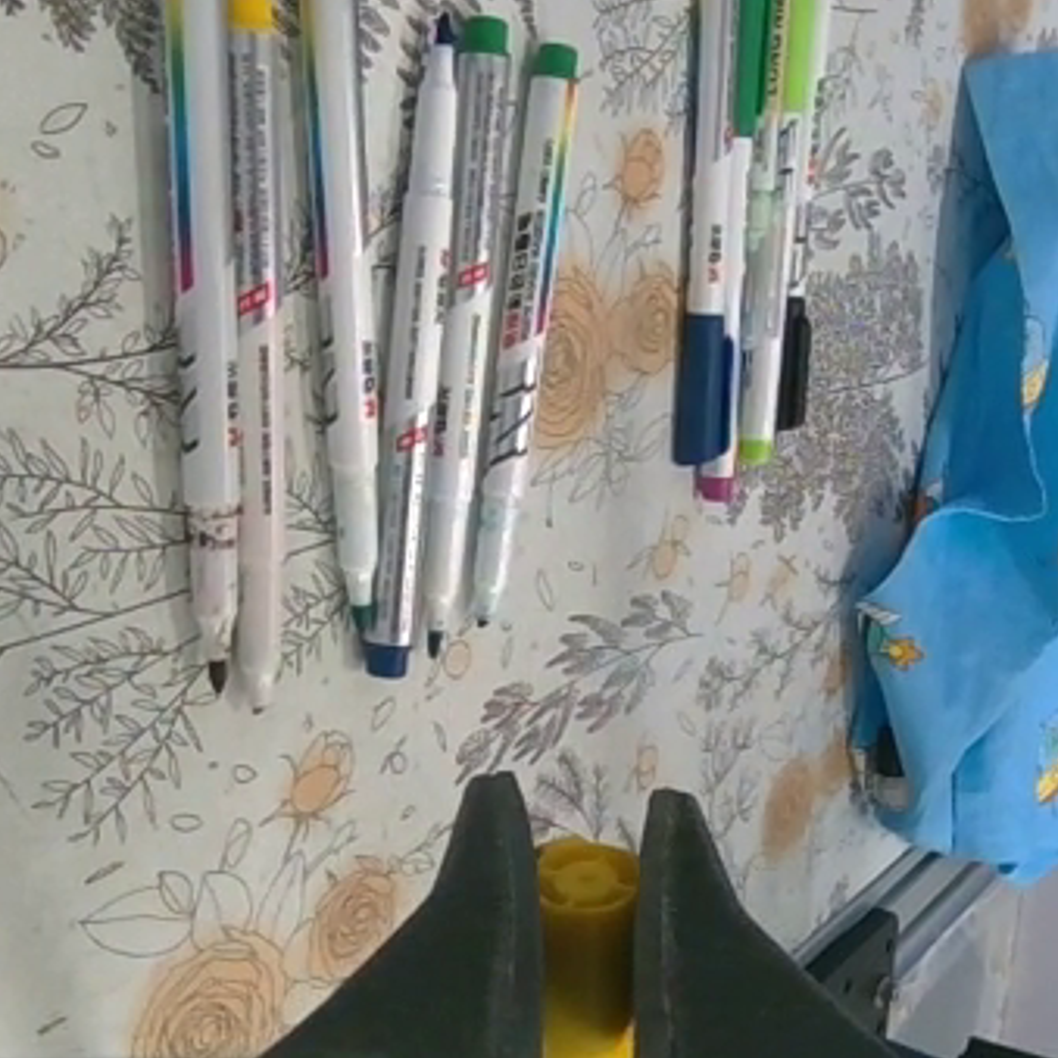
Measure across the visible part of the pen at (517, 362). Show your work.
Physical size: about 12.9 cm
Edges: (485, 623), (557, 44)
Size in pixels = sqrt((557 - 485)^2 + (623 - 44)^2) = 583 px
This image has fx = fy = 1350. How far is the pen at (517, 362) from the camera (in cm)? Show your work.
Depth = focal length * physical size / size in pixels = 1350 * 12.9 / 583 = 29.9 cm
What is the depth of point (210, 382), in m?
0.23
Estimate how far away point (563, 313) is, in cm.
32.4
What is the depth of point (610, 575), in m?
0.36
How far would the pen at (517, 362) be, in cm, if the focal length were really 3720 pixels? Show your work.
Depth = focal length * physical size / size in pixels = 3720 * 12.9 / 583 = 82.3 cm
